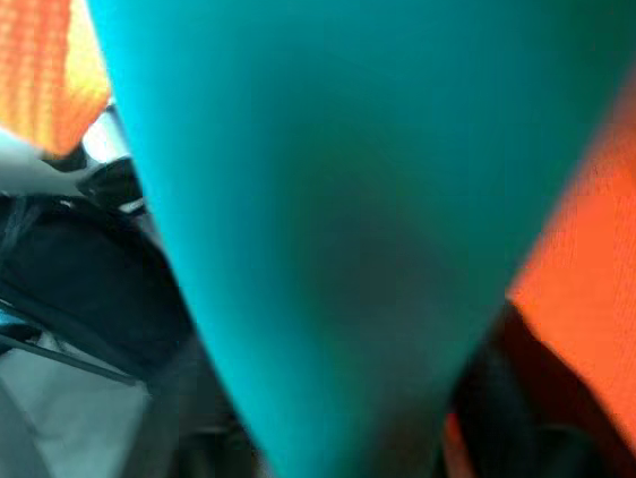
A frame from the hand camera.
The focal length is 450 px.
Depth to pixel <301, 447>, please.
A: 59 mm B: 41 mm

A

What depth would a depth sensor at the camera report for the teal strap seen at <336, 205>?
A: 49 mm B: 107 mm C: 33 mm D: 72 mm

A

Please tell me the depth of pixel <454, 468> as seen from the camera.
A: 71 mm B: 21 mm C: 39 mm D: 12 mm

A

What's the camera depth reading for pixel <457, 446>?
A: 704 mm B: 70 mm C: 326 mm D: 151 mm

B

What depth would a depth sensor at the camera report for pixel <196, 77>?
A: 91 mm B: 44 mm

B

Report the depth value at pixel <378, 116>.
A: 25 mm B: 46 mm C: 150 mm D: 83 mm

B

